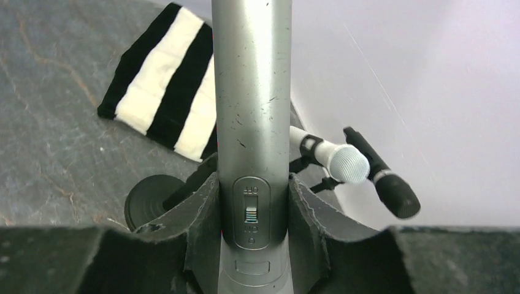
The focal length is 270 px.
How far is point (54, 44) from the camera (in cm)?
43.6
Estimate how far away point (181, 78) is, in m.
0.533
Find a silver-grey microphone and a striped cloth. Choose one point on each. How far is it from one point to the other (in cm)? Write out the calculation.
Silver-grey microphone: pixel (251, 22), depth ≈ 10.2 cm
Striped cloth: pixel (159, 97), depth ≈ 47.8 cm
Gap in the image plane ≈ 18.1 cm
Depth gap = 47.8 - 10.2 = 37.6 cm
Distance = sqrt(gap in the image plane^2 + depth gap^2) = sqrt(18.1^2 + 37.6^2) = 41.7 cm
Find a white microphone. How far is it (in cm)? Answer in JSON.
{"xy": [343, 162], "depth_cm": 33.0}
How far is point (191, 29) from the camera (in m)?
0.626
